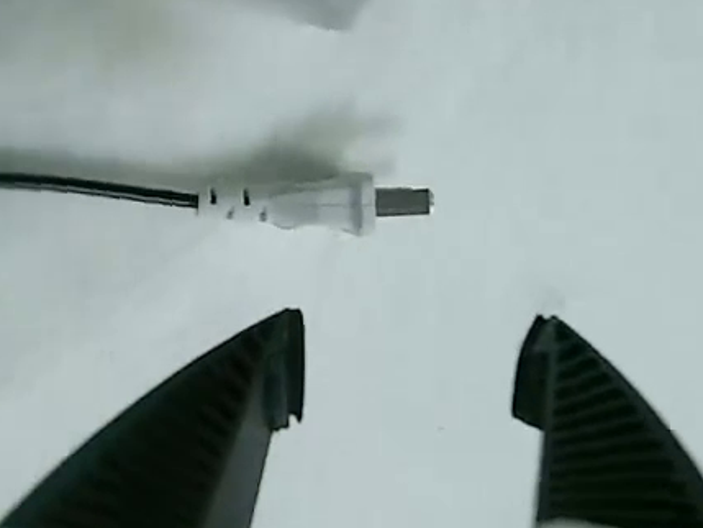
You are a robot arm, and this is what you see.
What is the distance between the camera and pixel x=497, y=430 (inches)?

Its depth is about 10.7 inches.

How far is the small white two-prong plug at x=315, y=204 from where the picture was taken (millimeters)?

Around 171 millimeters.

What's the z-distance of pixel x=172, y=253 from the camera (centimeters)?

I'd say 17.3 centimeters.

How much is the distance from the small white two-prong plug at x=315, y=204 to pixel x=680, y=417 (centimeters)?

Around 23.8 centimeters.

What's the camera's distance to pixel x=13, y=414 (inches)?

The camera is 6.8 inches from pixel x=13, y=414.

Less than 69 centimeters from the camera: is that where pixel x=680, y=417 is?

Yep

